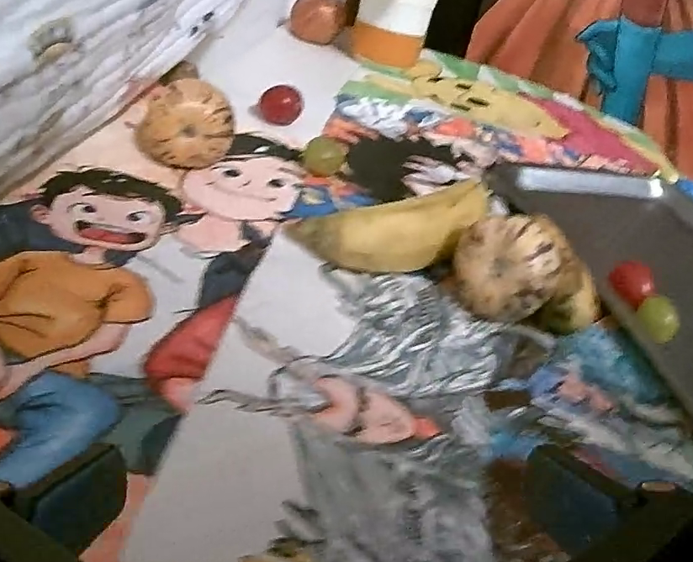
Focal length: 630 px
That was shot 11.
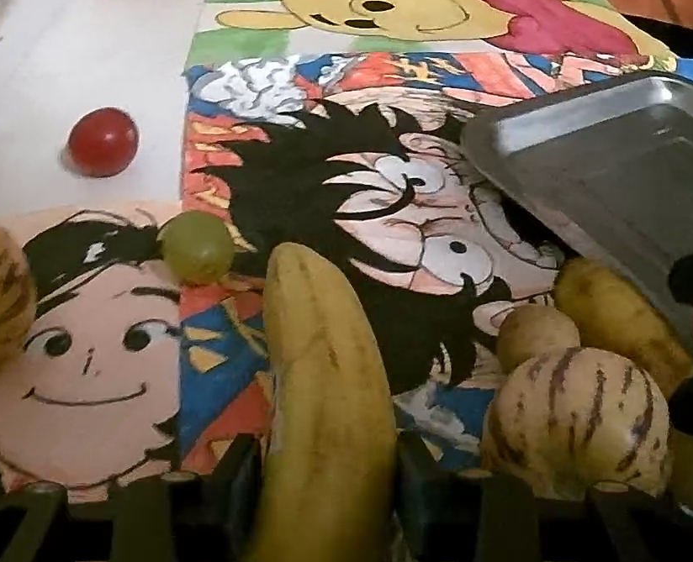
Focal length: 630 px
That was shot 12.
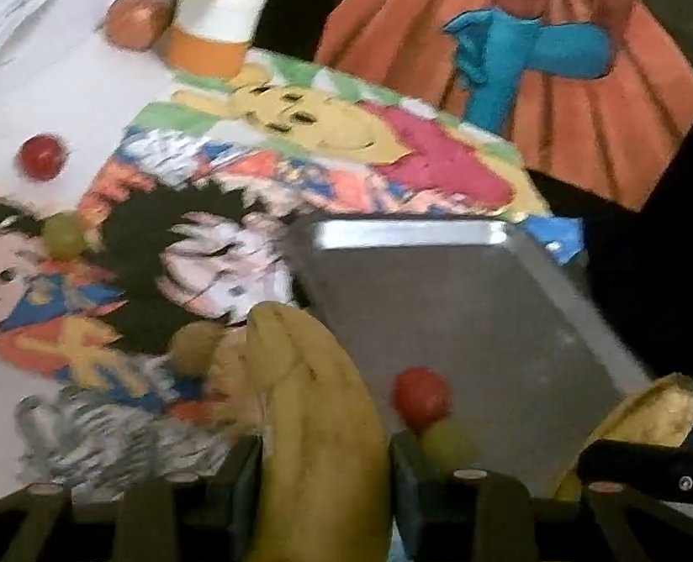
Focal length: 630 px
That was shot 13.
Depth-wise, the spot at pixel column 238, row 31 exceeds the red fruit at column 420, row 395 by 26 centimeters.
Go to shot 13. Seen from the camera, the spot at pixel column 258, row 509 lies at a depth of 12 centimeters.
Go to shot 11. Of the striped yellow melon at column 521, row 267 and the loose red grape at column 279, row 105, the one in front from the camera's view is the striped yellow melon.
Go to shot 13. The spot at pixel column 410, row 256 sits 42 centimeters from the camera.
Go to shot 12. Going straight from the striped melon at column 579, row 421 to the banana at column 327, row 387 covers 6 centimeters.
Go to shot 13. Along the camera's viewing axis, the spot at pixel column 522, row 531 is 8 centimeters out.
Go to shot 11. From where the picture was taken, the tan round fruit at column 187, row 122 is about 33 centimeters away.
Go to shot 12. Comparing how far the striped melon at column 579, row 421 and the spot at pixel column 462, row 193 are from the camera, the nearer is the striped melon at column 579, row 421.
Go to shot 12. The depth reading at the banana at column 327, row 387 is 14 centimeters.
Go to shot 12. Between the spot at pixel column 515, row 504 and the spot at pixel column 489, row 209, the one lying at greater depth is the spot at pixel column 489, row 209.
